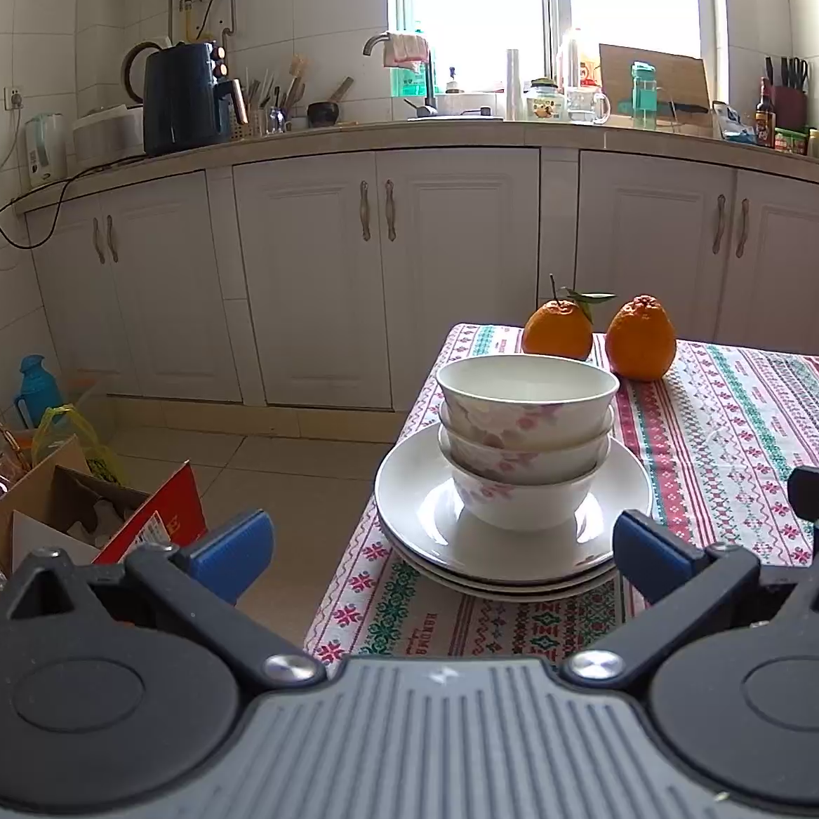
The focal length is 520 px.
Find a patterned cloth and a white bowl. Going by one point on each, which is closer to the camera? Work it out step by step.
Patterned cloth: at (720, 433), depth ≈ 46.2 cm
White bowl: at (525, 408), depth ≈ 26.6 cm
Depths: 26.6 < 46.2
Answer: white bowl
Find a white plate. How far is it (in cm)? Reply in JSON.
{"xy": [423, 512], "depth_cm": 34.1}
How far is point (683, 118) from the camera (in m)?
1.297
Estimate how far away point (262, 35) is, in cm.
136.8
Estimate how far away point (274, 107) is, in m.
1.402
